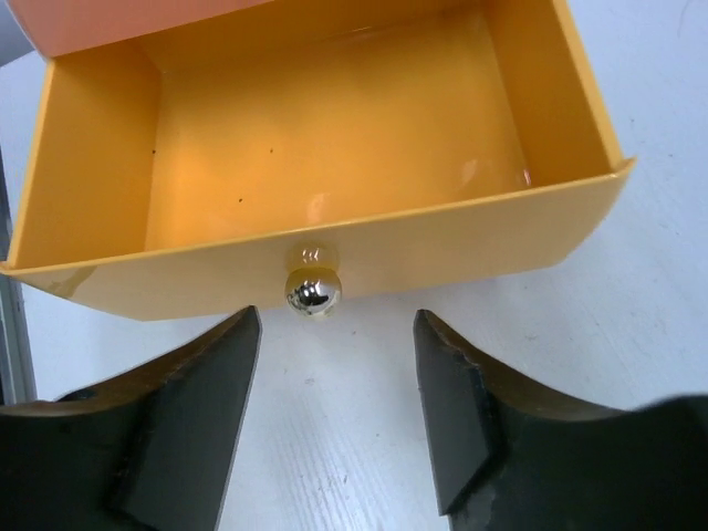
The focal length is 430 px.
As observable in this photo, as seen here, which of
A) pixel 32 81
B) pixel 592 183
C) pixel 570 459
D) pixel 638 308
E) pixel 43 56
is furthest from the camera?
pixel 32 81

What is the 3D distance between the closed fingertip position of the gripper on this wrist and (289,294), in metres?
0.025

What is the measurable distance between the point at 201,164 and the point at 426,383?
0.617 ft

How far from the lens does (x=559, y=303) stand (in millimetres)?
285

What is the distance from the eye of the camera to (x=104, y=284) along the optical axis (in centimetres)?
16.7

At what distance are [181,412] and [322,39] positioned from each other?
240 mm

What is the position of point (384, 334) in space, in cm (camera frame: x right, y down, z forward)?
(2.1, 4.3, 30.0)

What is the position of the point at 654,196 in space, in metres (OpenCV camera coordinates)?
(0.207, -0.052, 0.296)

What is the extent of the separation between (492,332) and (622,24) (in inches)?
10.78

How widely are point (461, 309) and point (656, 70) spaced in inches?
9.41

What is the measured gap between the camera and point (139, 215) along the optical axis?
0.766ft

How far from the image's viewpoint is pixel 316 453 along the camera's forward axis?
283 millimetres

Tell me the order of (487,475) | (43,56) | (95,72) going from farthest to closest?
(95,72) > (43,56) > (487,475)

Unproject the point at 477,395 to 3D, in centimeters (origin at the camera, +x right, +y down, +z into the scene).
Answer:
(2.3, 2.3, 7.9)

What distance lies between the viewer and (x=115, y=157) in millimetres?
220

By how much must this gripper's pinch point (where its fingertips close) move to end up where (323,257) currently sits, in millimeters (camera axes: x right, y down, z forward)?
(-5, -22, 10)

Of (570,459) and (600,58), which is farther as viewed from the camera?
(600,58)

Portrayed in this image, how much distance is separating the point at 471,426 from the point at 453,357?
0.022m

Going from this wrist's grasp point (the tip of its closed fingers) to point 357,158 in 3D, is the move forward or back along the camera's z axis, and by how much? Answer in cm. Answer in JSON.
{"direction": "forward", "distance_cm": 8.2}

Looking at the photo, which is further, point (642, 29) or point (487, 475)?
point (642, 29)

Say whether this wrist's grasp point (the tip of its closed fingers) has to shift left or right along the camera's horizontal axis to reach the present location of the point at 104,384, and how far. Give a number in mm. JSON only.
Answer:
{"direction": "left", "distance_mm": 43}

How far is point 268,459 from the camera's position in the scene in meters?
0.287

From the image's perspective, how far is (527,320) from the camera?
285 mm

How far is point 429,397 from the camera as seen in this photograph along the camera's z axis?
0.120 meters

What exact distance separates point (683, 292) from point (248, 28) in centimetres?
31.1

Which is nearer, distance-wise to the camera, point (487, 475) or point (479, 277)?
point (487, 475)

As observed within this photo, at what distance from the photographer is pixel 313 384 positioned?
0.976 ft
